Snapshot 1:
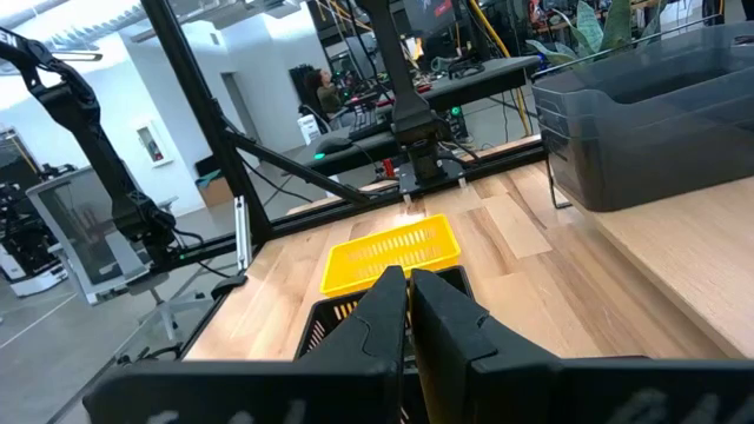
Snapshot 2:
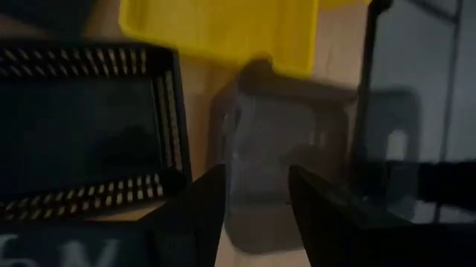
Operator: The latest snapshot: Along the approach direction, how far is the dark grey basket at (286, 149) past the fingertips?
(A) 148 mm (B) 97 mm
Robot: (A)
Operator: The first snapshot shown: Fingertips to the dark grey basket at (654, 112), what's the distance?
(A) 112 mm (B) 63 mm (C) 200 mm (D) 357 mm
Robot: (D)
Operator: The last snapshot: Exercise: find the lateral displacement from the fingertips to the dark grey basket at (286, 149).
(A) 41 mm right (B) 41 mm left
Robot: (A)
